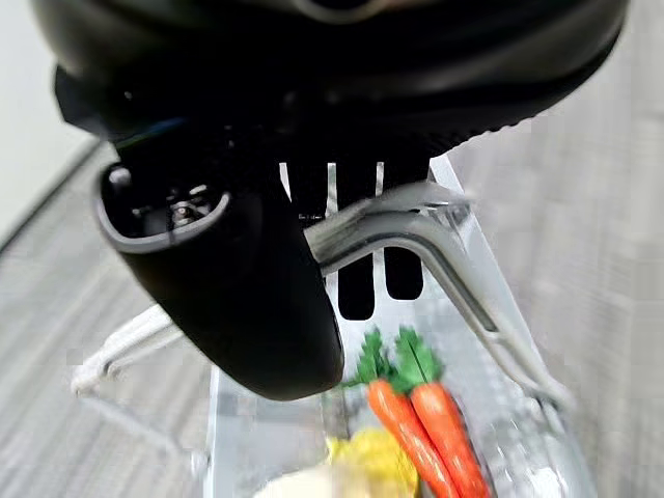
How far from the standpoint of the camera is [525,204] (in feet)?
2.345

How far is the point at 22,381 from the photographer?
1.032m

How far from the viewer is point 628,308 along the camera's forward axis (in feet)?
1.780

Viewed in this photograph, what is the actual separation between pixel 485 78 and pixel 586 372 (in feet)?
2.148

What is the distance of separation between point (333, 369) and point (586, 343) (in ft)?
2.133

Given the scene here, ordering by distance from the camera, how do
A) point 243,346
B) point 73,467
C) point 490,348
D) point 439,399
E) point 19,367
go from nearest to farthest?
point 243,346 < point 490,348 < point 439,399 < point 73,467 < point 19,367

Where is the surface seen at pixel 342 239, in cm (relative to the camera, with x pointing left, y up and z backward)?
(-0.3, 0.5, -8.7)

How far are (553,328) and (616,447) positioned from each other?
7.57 inches

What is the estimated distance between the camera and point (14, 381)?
1050 mm

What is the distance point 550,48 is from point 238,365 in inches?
3.10

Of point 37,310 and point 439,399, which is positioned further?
point 37,310

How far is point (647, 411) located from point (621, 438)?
59 mm

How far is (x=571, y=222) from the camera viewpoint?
0.656 meters

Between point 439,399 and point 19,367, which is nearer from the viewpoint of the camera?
point 439,399

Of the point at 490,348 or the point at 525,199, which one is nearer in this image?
the point at 490,348

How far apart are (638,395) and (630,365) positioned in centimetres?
4.6

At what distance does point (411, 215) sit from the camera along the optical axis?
0.275 feet

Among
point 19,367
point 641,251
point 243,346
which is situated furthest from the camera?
point 19,367

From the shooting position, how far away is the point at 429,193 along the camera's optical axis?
8.3 centimetres

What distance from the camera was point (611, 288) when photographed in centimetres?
56.8

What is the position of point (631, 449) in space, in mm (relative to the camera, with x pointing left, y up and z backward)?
(-444, -283, -451)

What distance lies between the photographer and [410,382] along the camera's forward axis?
390mm

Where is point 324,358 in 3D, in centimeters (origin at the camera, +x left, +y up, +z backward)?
(0.2, -2.3, -7.2)
